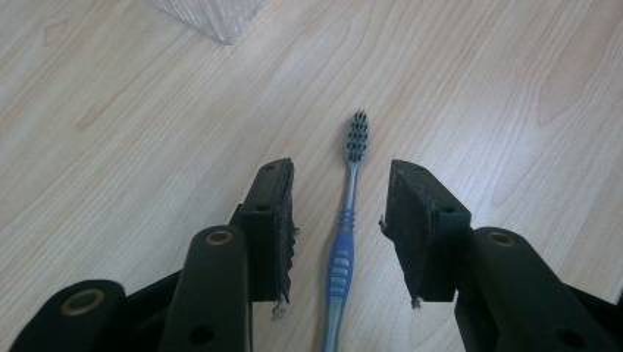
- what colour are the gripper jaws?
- The gripper jaws are black.
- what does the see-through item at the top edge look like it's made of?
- Clear plastic
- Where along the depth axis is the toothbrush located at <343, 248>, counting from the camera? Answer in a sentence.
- In camera coordinates, the toothbrush located at <343, 248> has a depth of 16.3 cm.
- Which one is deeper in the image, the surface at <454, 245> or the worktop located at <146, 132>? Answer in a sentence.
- Depth comparison of the worktop located at <146, 132> and the surface at <454, 245>: the farther is the worktop located at <146, 132>.
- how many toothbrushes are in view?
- Just one
